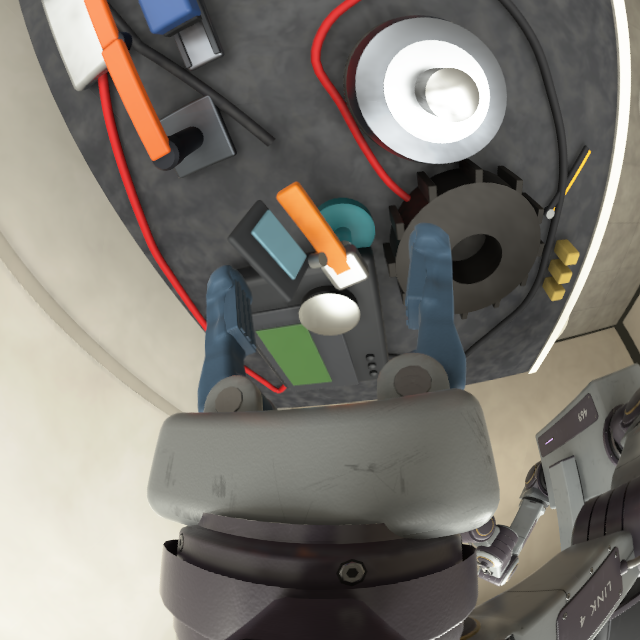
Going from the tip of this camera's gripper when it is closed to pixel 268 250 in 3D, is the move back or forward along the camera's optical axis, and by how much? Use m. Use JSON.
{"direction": "forward", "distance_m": 0.126}

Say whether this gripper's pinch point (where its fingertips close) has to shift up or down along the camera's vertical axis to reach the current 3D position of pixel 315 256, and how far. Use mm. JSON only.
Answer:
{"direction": "up", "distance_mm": 41}

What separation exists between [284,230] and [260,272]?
5.0 cm

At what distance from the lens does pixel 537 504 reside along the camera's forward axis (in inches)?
17.26

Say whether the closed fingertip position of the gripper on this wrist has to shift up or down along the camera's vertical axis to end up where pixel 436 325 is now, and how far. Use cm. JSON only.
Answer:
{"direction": "down", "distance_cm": 2.7}

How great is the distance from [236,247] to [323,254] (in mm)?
100

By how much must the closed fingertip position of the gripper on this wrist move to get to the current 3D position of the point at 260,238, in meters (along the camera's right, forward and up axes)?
(-0.054, 0.117, 0.046)

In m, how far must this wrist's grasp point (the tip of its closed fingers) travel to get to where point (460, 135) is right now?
0.263

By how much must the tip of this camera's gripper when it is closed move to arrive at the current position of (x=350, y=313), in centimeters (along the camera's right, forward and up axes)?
(4.9, 34.5, -1.5)

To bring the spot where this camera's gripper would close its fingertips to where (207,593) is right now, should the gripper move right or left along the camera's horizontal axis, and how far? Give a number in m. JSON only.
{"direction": "left", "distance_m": 0.017}

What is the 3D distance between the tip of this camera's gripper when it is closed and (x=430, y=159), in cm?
25.3

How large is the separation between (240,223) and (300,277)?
85mm

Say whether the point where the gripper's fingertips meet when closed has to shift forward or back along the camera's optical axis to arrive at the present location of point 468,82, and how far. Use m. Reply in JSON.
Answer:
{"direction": "forward", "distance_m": 0.045}

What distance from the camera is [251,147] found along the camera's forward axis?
332 millimetres

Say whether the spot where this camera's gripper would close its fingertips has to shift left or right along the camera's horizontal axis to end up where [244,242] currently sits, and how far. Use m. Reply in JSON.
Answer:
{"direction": "left", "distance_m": 0.066}

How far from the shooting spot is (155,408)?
3.042 feet

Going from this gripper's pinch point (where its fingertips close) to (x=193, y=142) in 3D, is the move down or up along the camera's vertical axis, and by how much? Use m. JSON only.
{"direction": "up", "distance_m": 0.195}

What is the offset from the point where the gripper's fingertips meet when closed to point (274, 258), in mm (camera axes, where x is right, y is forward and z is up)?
(-44, 132, 31)

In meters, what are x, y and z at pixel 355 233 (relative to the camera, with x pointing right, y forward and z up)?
(0.054, 0.410, 0.131)

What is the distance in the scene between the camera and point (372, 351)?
58.9 centimetres
